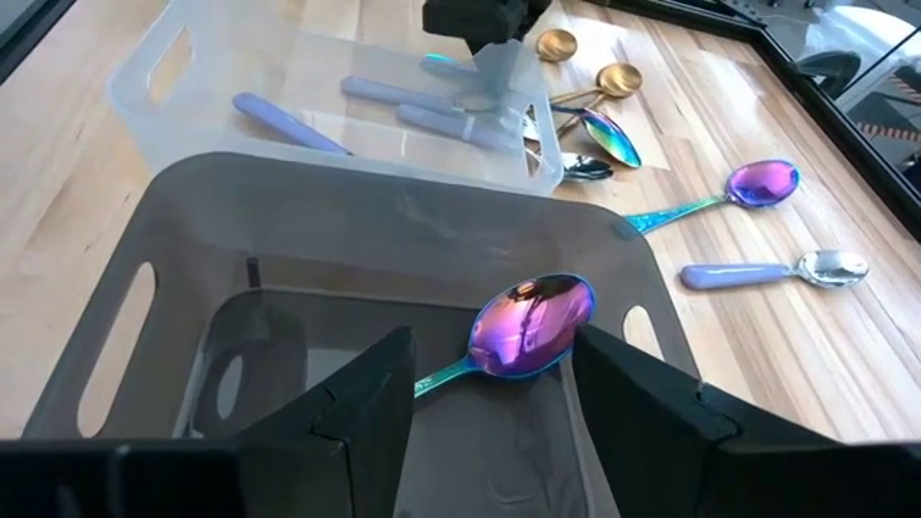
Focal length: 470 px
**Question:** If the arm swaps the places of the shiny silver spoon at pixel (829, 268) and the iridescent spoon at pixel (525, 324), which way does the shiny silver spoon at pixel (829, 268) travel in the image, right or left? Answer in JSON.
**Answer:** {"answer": "left"}

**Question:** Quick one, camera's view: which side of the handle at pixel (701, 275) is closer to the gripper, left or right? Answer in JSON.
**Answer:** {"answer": "left"}

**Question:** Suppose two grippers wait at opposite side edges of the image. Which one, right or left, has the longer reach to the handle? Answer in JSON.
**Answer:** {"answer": "left"}

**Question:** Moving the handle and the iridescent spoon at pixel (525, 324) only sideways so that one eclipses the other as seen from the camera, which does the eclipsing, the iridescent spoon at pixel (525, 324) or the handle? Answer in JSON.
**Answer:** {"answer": "the iridescent spoon"}

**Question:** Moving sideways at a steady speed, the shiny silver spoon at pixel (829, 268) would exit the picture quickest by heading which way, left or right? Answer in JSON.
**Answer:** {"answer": "right"}

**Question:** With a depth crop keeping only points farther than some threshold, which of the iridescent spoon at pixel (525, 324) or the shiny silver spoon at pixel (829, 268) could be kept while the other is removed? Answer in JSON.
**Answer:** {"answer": "the shiny silver spoon"}

